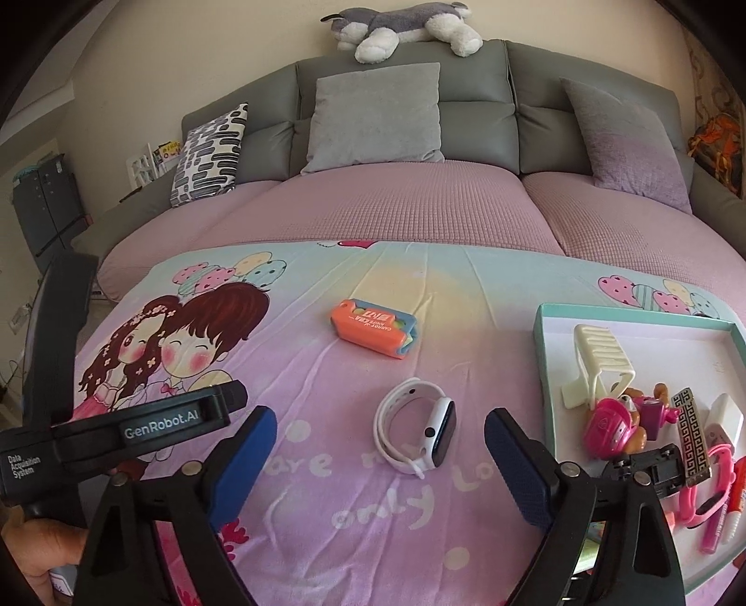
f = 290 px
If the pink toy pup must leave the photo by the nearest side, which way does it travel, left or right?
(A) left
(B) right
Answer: (B)
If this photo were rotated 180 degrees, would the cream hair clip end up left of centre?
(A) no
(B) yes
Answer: (B)
